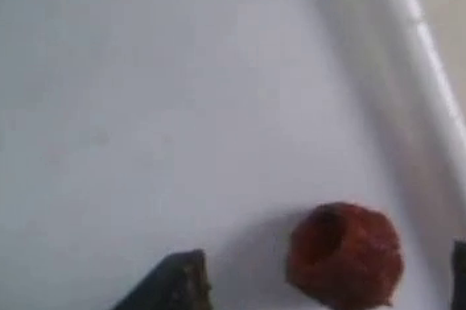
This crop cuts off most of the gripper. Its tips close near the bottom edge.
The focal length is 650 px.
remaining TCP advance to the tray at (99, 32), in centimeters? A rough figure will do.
5

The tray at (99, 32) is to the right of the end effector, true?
no

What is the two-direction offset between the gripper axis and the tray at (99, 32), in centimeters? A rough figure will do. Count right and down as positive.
(-5, -4)

